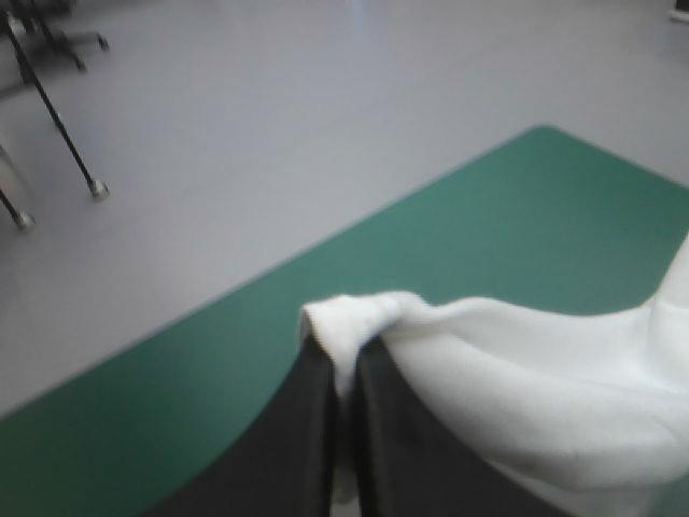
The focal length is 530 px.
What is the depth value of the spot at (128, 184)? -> ~2.63 m
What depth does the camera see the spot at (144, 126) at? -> ~3.05 m
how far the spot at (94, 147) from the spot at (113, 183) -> ~0.45 m
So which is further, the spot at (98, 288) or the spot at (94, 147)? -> the spot at (94, 147)
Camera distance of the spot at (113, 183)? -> ~2.66 m
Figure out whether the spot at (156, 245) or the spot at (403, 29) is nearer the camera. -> the spot at (156, 245)
